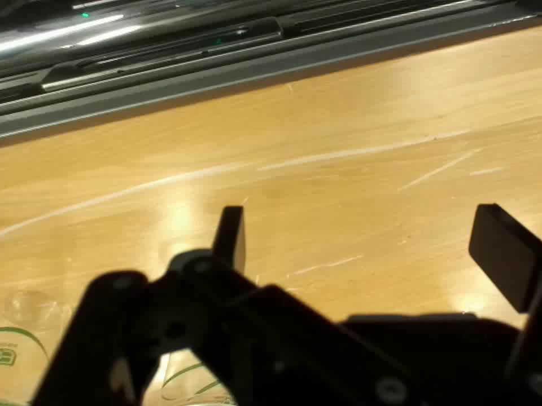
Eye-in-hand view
Input: Measure the spot at [534, 260] to the spot at [377, 115], straight line. In metres, please.
Output: 0.20 meters
Input: Give the depth of the spot at [344, 146] relative to the camera. In metres, please.
Output: 0.32 meters
Input: What distance is there between the spot at [125, 47] and the spot at [446, 21] (metres)?
Output: 0.22 meters
Input: From the viewpoint of this shot, is the spot at [38, 220] under 0.6 meters away?
Output: yes
Input: Is the gap between the camera and the spot at [534, 260] smaller than 0.18 meters?
Output: yes
